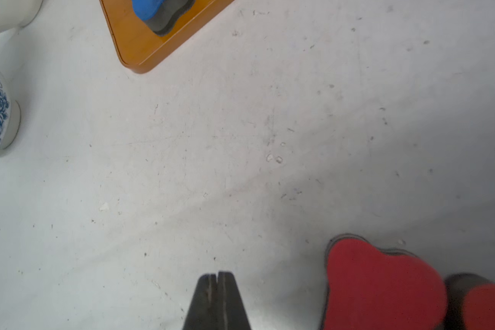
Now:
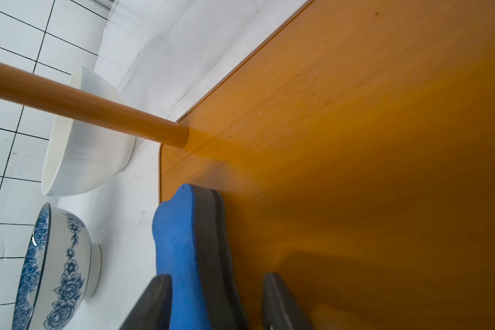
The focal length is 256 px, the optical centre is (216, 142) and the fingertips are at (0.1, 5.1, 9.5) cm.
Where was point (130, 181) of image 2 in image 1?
[47, 26]
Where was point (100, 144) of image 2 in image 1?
out of view
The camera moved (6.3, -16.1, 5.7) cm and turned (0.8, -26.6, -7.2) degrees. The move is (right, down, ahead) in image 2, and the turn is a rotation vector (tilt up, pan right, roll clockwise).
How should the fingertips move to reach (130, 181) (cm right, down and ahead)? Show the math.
Same point in image 1: (47, 26)
Lens distortion: small, but non-square pixels can throw off triangulation
Depth by eye ≈ 25.5 cm
Right of the camera ≈ -8.6 cm
Down from the camera ≈ 3.6 cm
From the fingertips = (right, down, depth) − fingertips = (-8.6, 3.6, 25.5) − (0.1, 5.1, 9.5) = (-8.7, -1.5, 16.0) cm
Between the fingers? no
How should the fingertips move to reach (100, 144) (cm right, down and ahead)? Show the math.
Same point in image 1: out of view, so can't triangulate
Depth by eye ≈ 22.4 cm
Right of the camera = (x − centre x) × depth ÷ focal length = (100 − 216) × 22.4 ÷ 256 = -10.1 cm
Down from the camera = (y − centre y) × depth ÷ focal length = (144 − 142) × 22.4 ÷ 256 = 0.2 cm
From the fingertips = (right, down, depth) − fingertips = (-10.1, 0.2, 22.4) − (0.1, 5.1, 9.5) = (-10.2, -4.9, 12.9) cm
Between the fingers? no
